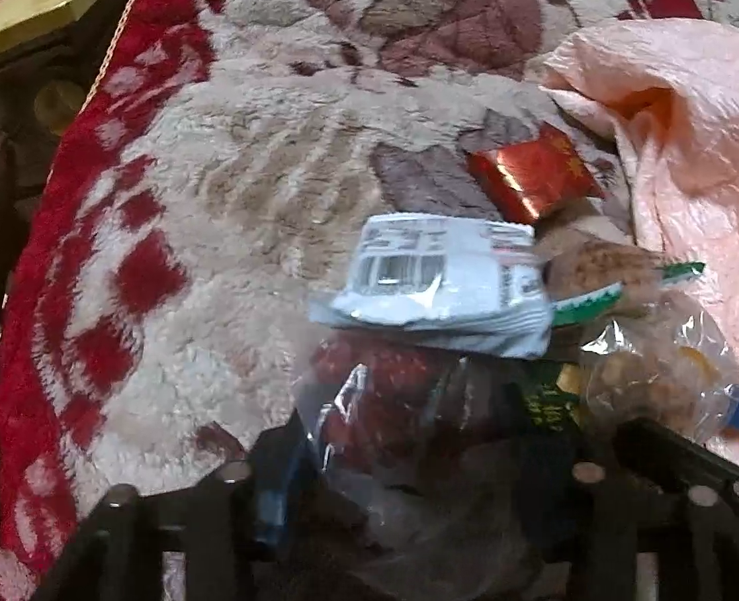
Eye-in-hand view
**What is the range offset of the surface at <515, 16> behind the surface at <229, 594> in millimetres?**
163 mm

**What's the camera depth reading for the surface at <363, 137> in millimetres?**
171 mm

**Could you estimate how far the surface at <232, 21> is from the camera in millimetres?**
204 mm

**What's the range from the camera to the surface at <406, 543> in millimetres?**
107 mm

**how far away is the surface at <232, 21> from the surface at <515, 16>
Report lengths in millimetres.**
187 mm

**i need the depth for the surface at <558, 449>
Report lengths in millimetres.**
82 mm

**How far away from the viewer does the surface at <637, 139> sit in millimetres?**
189 mm

